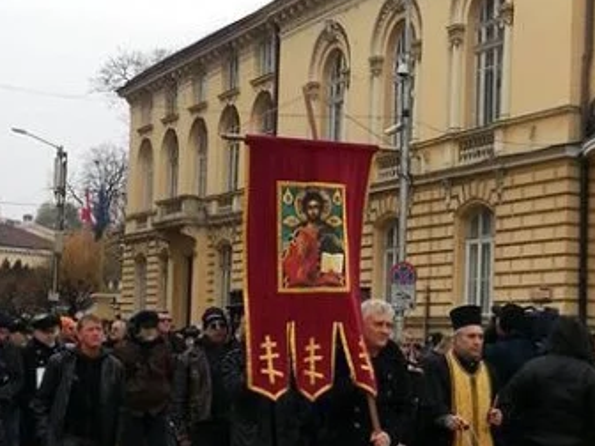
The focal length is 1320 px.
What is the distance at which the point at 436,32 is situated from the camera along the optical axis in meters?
31.5

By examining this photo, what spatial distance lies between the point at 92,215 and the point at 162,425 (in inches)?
1728

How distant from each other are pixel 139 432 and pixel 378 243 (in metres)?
20.8

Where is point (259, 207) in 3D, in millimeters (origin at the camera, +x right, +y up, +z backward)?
(-248, 98, -8634)

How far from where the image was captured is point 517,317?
36.7ft

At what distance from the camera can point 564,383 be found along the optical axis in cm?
902

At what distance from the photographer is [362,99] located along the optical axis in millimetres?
35415

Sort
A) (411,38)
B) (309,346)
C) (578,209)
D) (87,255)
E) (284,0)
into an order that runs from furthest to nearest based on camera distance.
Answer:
1. (87,255)
2. (284,0)
3. (411,38)
4. (578,209)
5. (309,346)

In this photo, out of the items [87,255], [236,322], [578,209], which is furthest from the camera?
[87,255]

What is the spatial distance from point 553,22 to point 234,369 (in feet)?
60.8

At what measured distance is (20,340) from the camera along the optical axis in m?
14.6

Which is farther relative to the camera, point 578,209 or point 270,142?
point 578,209

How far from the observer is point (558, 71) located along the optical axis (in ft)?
87.0

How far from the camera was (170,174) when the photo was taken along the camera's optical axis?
5208 centimetres

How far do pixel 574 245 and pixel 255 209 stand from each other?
726 inches

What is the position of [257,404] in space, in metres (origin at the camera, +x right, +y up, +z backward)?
(-0.30, -1.36, -9.91)

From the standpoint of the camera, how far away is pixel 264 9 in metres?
41.2

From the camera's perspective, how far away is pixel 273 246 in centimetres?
862

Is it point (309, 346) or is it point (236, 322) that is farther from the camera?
point (236, 322)

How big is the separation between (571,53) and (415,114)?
22.6 feet

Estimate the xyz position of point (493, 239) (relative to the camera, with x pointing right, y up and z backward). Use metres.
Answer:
(4.32, -0.37, -29.05)

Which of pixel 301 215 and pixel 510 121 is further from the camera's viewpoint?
pixel 510 121

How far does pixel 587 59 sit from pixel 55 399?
17.9 m
